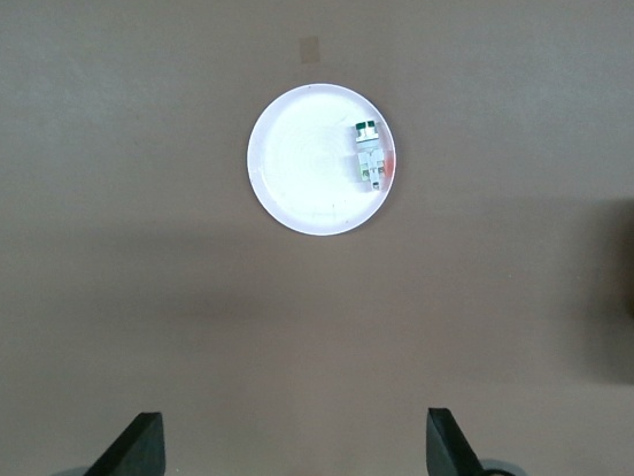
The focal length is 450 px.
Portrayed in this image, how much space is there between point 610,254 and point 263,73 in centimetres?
50.2

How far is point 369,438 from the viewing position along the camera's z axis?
2.121 ft

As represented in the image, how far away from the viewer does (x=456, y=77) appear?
54.2 centimetres

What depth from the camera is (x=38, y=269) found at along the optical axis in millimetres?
639

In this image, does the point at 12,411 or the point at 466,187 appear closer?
the point at 466,187

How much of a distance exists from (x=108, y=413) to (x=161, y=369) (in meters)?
0.119

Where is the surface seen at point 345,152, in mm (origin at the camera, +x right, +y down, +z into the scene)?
(36, -108, 569)

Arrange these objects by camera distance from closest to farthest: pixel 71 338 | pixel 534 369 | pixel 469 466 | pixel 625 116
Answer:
1. pixel 469 466
2. pixel 625 116
3. pixel 534 369
4. pixel 71 338

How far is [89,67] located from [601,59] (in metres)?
0.633

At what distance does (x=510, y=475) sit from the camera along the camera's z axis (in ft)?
0.338

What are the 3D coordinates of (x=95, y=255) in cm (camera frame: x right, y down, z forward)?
(-31.0, 2.5, 62.8)

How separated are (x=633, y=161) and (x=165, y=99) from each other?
1.946 feet

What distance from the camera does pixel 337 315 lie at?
0.614 metres

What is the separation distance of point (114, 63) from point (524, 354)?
666 mm

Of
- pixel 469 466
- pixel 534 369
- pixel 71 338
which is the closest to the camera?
pixel 469 466

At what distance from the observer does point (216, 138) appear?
58.2cm

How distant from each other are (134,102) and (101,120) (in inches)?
2.04

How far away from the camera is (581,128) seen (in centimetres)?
54.0

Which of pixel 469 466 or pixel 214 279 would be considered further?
pixel 214 279

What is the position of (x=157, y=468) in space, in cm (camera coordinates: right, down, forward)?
(-5.2, 7.6, 14.5)

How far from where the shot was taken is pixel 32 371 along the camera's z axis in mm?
673

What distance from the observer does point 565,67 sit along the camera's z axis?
52.9cm

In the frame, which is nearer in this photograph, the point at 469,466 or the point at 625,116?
the point at 469,466
